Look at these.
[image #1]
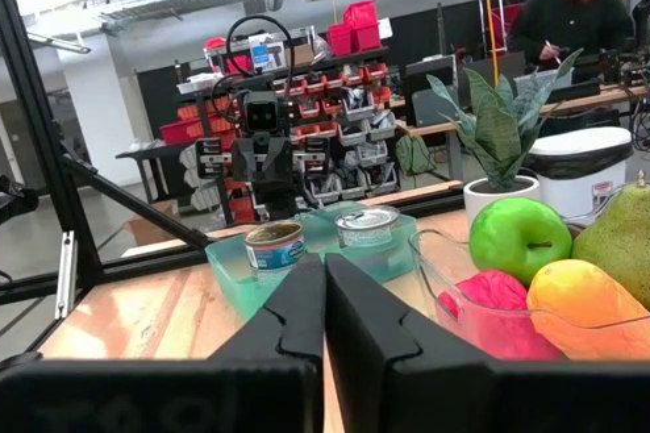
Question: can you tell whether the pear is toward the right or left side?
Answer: right

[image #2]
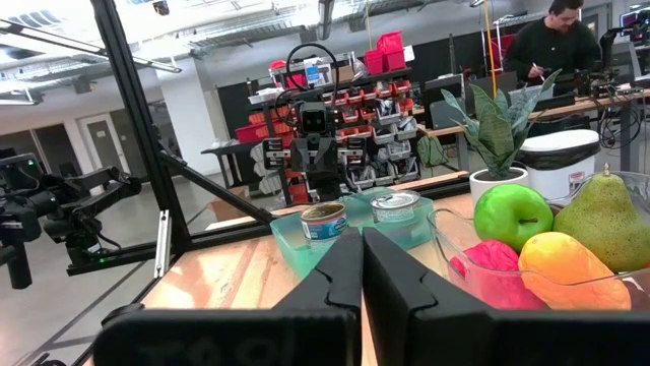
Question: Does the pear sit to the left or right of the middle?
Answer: right

